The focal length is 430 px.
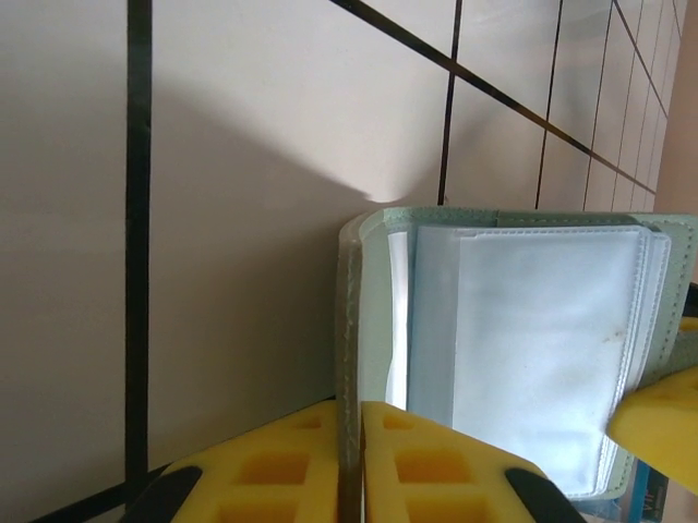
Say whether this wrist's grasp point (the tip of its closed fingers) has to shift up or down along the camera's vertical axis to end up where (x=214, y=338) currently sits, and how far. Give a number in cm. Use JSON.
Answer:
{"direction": "up", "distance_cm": 2.0}

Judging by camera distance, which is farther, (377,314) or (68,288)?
(377,314)

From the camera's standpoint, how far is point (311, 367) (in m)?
0.107

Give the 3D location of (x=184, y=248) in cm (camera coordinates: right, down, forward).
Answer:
(-2.9, -0.3, 7.7)

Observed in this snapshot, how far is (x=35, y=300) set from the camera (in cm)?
6.1

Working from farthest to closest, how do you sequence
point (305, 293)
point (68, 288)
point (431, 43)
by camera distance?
point (431, 43), point (305, 293), point (68, 288)

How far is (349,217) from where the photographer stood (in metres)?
0.111

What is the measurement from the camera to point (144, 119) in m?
0.069

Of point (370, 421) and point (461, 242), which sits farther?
point (461, 242)

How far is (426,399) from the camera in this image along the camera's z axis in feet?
0.437

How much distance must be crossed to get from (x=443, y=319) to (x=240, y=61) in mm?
86

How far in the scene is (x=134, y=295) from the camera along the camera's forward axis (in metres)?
0.072

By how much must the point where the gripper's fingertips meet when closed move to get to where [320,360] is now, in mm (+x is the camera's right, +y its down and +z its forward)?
(-8, -10, 16)

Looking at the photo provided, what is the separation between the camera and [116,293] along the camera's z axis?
6.9 centimetres

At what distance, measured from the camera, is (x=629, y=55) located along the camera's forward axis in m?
0.339

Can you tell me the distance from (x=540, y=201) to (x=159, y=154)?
7.88 inches

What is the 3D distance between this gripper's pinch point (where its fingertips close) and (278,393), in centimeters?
1.9

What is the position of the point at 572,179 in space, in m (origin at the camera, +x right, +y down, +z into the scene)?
(0.138, -0.052, 0.263)

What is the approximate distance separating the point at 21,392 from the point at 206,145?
48 mm

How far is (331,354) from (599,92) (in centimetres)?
28.0

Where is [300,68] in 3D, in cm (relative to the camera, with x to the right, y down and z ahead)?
(-1.0, -4.2, 9.2)

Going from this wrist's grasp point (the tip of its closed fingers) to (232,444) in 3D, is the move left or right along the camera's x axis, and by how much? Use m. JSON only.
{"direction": "left", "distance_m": 0.021}

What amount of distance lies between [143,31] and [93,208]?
29 millimetres

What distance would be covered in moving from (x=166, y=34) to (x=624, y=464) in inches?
7.06

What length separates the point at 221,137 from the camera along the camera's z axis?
0.080m

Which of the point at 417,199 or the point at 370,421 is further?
the point at 417,199

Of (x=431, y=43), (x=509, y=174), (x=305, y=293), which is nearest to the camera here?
(x=305, y=293)
